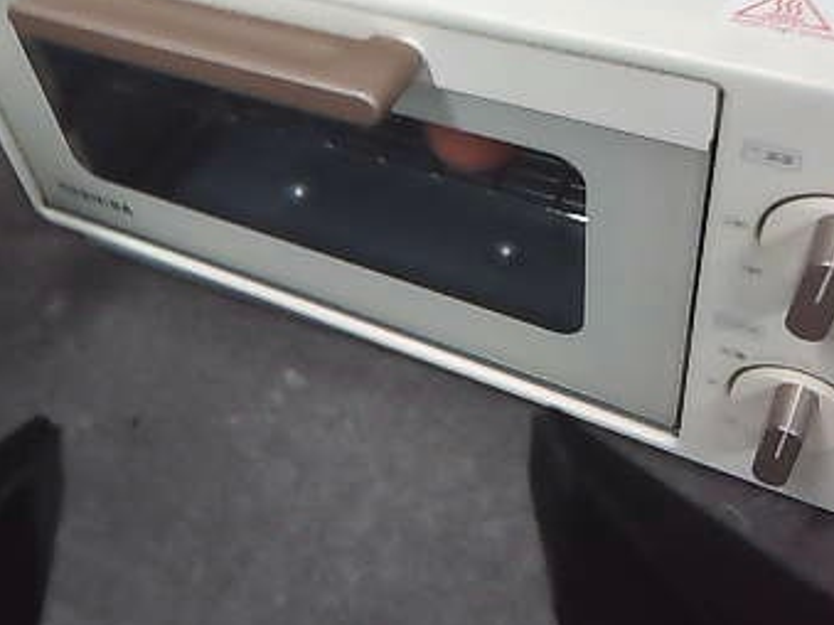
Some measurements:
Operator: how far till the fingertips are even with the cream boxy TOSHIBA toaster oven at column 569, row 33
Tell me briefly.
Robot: About 17.4 centimetres, forward only.
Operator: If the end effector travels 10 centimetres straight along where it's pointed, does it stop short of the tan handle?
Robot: Yes.
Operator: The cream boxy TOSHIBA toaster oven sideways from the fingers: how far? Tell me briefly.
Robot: Looks like 7.1 centimetres to the right.
